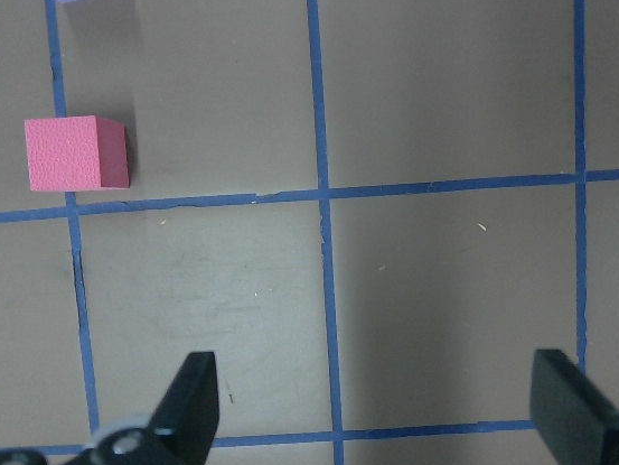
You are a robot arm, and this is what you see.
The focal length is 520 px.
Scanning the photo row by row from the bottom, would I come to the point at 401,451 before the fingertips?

Yes.

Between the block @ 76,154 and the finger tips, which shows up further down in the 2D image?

The finger tips.

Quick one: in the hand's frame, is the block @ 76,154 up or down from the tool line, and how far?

46 mm up.

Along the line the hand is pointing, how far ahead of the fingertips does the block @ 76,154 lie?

280 mm forward.

